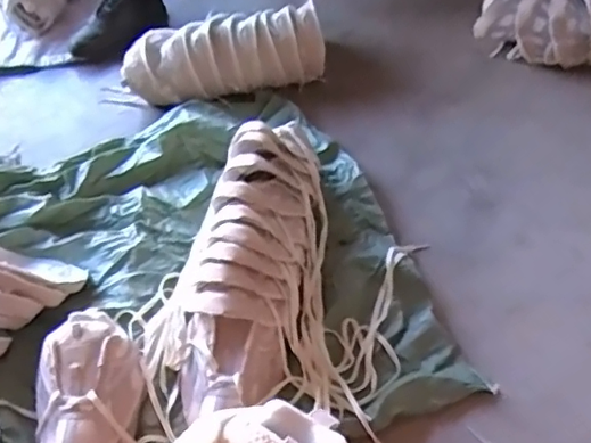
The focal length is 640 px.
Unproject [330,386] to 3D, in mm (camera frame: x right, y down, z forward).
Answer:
(50, 236, 911)

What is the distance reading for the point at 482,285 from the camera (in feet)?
3.554

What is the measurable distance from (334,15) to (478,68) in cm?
35.6

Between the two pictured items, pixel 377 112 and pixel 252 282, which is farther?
pixel 377 112

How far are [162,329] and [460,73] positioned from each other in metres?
0.850

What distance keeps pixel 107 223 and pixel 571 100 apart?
0.974 metres

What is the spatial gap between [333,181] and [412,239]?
0.178 metres

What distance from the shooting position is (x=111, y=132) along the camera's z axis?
132.8 cm

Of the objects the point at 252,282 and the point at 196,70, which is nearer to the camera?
the point at 252,282

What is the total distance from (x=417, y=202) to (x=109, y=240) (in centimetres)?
55.4

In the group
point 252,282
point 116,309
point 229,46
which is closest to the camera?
point 252,282

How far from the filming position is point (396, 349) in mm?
965

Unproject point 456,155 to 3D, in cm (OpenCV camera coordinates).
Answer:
(31.0, -12.8, 125.5)

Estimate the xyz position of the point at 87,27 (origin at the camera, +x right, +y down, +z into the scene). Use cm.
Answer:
(-47.6, -44.2, 143.1)

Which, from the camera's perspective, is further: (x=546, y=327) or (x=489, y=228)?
(x=489, y=228)

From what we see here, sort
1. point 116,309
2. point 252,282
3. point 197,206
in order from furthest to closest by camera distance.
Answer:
point 197,206 → point 116,309 → point 252,282

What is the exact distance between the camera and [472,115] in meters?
1.318

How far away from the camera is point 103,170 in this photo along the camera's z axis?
1164 mm

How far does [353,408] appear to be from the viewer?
2.947 ft

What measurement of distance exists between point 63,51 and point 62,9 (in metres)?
0.144

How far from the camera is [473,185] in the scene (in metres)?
1.212

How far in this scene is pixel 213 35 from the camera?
124.8 centimetres

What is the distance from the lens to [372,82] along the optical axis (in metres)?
1.368
